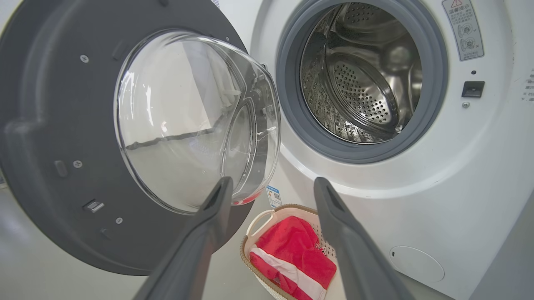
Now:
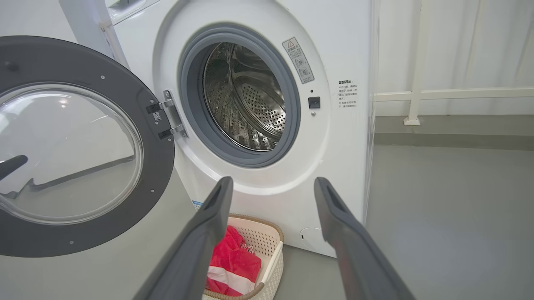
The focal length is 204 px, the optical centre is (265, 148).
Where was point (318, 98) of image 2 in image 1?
[481, 83]
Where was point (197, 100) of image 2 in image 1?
[291, 76]
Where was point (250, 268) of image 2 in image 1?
[323, 273]
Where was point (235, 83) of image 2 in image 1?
[327, 61]
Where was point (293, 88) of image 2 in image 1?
[442, 67]
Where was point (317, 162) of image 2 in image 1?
[452, 171]
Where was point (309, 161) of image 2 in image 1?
[436, 167]
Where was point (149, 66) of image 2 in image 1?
[247, 34]
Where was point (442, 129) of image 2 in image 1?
out of view
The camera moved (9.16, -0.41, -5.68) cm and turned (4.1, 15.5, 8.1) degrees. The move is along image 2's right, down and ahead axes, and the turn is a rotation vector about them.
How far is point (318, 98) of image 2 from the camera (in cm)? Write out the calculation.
Same point in image 1: (481, 83)
Lens distortion: too large to triangulate
Depth: about 37.1 cm
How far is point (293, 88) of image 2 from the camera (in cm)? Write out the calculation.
Same point in image 1: (442, 67)
Lens distortion: too large to triangulate
Depth: about 38.5 cm
